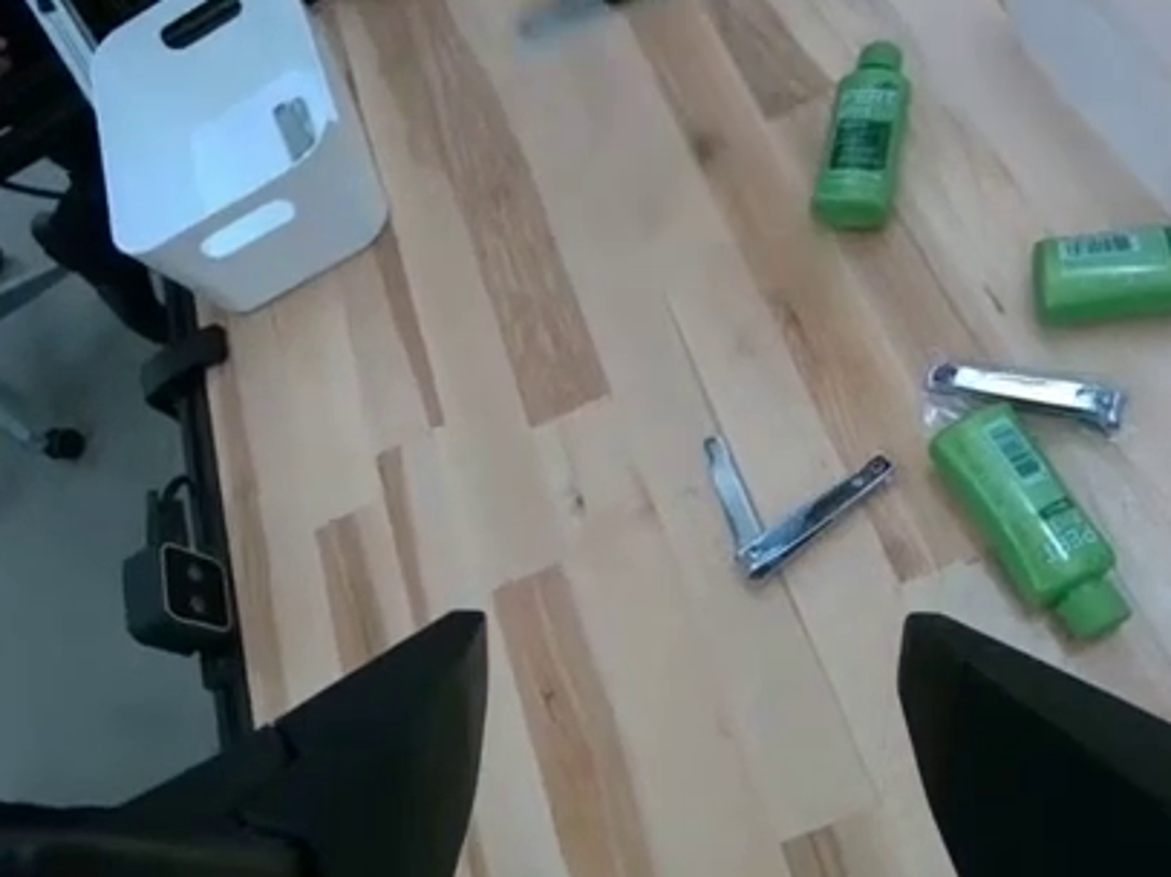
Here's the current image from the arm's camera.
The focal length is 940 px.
Stitching this image onto the right end of a panorama, would the white bin seen at (217, 148) sit nearer the stitch line than the far edge? yes
Which way should the camera turn, right or left, for the green tube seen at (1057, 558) to leave the frame before whatever is at the centre of the current view does? left
